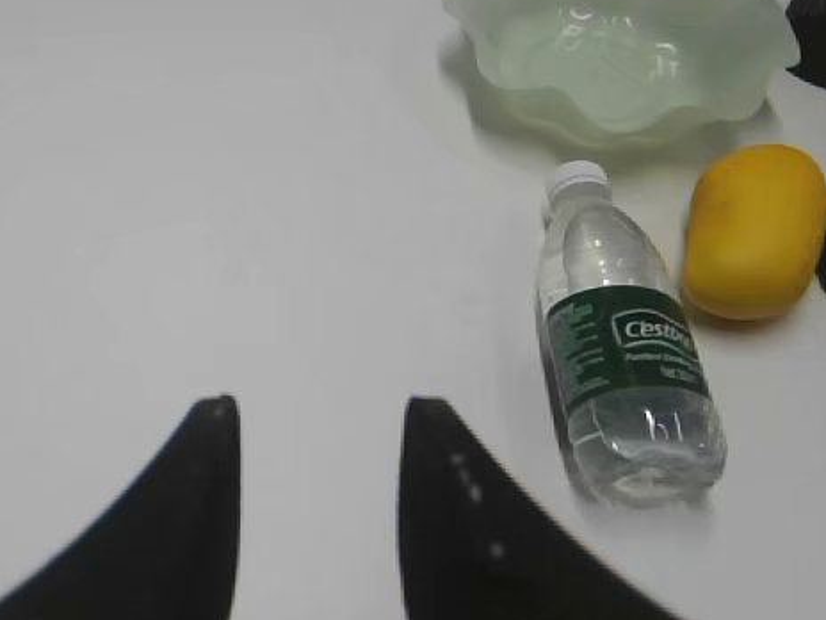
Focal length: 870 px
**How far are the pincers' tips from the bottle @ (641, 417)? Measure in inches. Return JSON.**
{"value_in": 10.7}

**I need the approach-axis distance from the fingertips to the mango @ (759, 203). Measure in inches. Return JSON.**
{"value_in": 12.3}

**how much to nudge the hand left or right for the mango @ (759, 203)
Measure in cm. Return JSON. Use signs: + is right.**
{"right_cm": 22.3}

